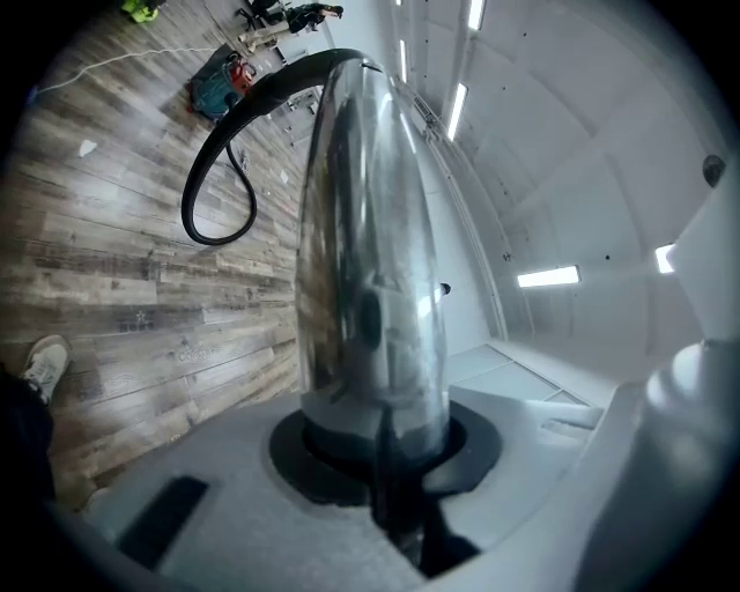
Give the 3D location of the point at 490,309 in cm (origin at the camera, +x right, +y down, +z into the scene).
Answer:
(264.6, 38.4, 365.5)

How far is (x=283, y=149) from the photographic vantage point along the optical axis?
6.164 feet

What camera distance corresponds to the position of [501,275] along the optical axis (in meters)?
3.443

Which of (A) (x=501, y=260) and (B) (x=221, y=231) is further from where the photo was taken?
(A) (x=501, y=260)

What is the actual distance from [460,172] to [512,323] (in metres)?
3.783

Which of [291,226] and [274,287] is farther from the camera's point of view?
[291,226]

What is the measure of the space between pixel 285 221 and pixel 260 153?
808 millimetres

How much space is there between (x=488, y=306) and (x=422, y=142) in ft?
15.423

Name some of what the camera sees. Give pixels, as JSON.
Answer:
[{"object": "hose", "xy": [213, 174]}, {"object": "wand", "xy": [371, 289]}]

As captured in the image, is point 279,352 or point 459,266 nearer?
point 279,352

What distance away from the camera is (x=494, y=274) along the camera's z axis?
136.57 inches

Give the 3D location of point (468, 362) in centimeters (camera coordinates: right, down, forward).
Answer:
(174.3, 132.2, 297.8)

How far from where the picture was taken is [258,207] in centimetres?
122.7

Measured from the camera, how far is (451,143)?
123.31 inches

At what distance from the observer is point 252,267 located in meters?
1.051

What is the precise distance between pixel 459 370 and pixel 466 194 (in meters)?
3.831

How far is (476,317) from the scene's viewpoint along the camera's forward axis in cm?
369.3

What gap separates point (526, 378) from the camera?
1810 mm
